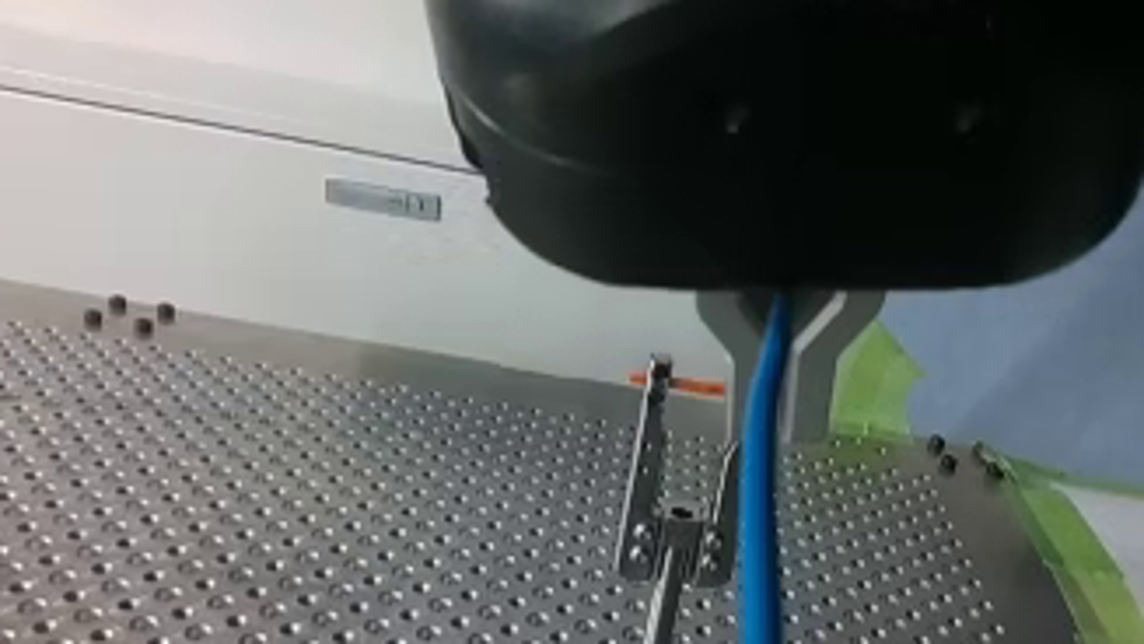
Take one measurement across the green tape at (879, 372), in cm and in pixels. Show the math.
Actual span ≈ 7.0 cm
Opposite edges: (870, 435), (885, 331)
Apparent span = √((885 - 870)² + (435 - 331)²) = 105 px
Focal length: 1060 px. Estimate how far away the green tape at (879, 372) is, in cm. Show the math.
Depth = focal length · actual span / apparent span = 1060 · 7.0 / 105 = 70.7 cm
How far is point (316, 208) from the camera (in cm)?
109.8
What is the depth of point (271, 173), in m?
1.09
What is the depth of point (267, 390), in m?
0.59
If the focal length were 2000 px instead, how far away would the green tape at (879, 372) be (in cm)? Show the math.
Depth = focal length · actual span / apparent span = 2000 · 7.0 / 105 = 133.3 cm
